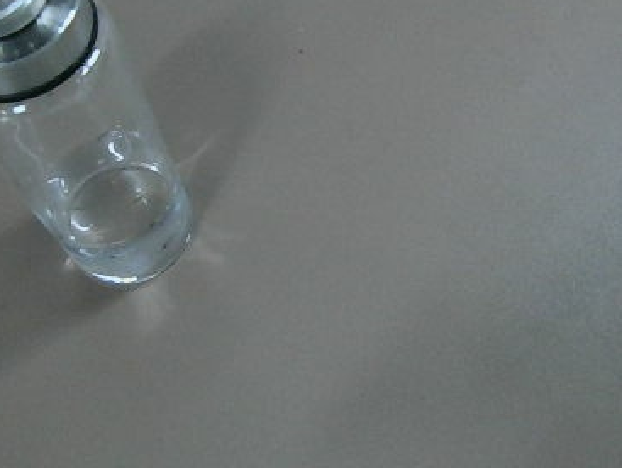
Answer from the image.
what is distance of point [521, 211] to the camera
About 377 mm
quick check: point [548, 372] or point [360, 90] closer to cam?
Point [548, 372]
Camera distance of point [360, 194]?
About 384 mm
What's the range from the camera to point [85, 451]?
About 346 mm
